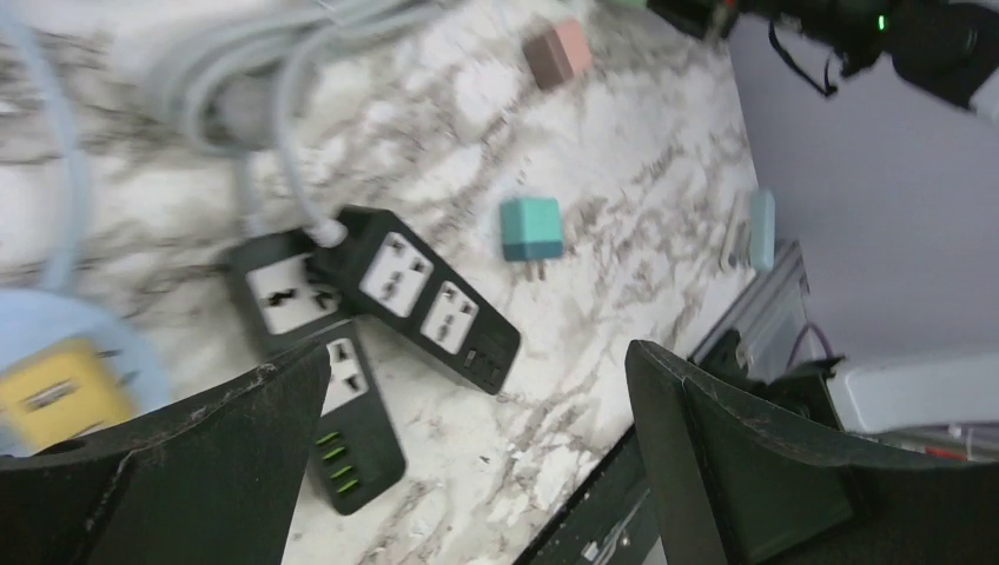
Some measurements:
> Find which of the yellow plug @ (64, 400) and the round blue socket @ (46, 318) is closer to the robot's fingertips.
The yellow plug
